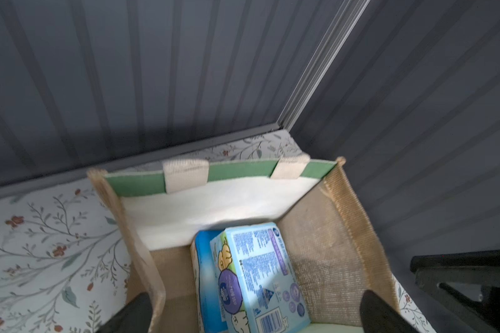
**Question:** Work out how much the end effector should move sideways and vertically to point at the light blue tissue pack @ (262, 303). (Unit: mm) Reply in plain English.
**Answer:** Correction is 9 mm to the right and 146 mm down.

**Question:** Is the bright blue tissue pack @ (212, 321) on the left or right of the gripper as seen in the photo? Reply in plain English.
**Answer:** Should be left.

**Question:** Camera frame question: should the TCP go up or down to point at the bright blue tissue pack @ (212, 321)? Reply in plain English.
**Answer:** That's a move down.

